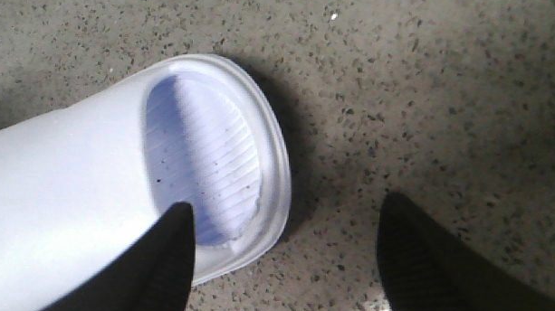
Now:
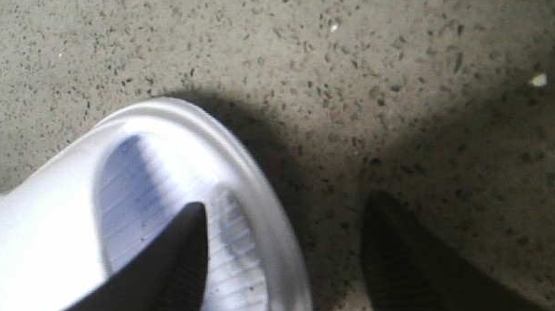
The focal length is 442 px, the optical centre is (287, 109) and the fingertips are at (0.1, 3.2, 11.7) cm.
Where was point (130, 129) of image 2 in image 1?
[176, 69]
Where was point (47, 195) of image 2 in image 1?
[103, 111]
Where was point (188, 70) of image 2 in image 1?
[220, 39]
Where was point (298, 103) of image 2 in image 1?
[300, 68]
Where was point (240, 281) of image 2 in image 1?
[239, 184]
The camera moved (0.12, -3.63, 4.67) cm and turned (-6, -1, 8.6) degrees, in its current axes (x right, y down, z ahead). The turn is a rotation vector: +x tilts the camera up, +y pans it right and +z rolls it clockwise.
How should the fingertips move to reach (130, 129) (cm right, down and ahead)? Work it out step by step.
In image 1: (176, 69)
Lens distortion: small
With the camera's turn undone = (176, 69) rotated by (6, 1, -8.6) degrees = (174, 39)
Parallax in y = 39 − 129 = -90 px
Pixels from centre = 39 − 109 = -70 px
Depth = (focal length × move down − pixels from centre × move ahead) ÷ parallax = (442 × (-3.63) − (-70) × 4.67) ÷ (-90) = (-1604.46 − (-326.9)) ÷ (-90) = -1277.56 ÷ (-90) = 14.2 cm
Right of the camera = (x − centre x) × depth ÷ focal length = (130 − 287) × 14.2 ÷ 442 = -5.0 cm
Down from the camera = (y − centre y) × depth ÷ focal length = (129 − 109) × 14.2 ÷ 442 = 0.6 cm
Offset = (right, down, depth) − fingertips = (-5.0, 0.6, 14.2) − (0.1, 3.2, 11.7) = (-5.1, -2.6, 2.5) cm
Between the fingers? no
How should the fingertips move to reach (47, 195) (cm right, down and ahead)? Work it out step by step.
In image 1: (103, 111)
Lens distortion: small
With the camera's turn undone = (103, 111) rotated by (6, 1, -8.6) degrees = (111, 92)
Parallax in y = 92 − 195 = -103 px
Pixels from centre = 92 − 109 = -17 px
Depth = (focal length × move down − pixels from centre × move ahead) ÷ parallax = (442 × (-3.63) − (-17) × 4.67) ÷ (-103) = (-1604.46 − (-79.39)) ÷ (-103) = -1525.07 ÷ (-103) = 14.8 cm
Right of the camera ≈ -7.9 cm
Down from the camera ≈ 2.8 cm
Offset = (right, down, depth) − fingertips = (-7.9, 2.8, 14.8) − (0.1, 3.2, 11.7) = (-8.0, -0.4, 3.1) cm
Between the fingers? no
